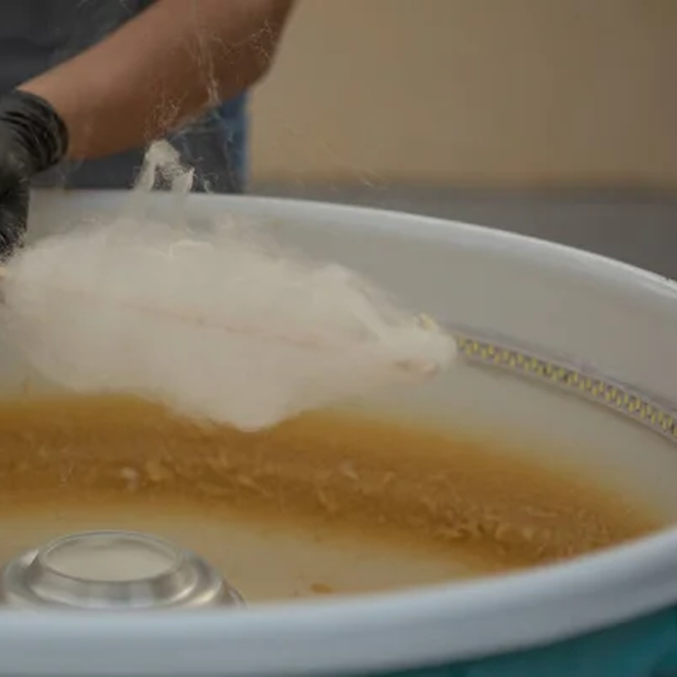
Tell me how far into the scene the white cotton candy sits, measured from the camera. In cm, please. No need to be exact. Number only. 113
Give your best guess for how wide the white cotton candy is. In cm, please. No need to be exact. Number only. 15
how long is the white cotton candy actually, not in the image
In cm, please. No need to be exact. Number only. 28
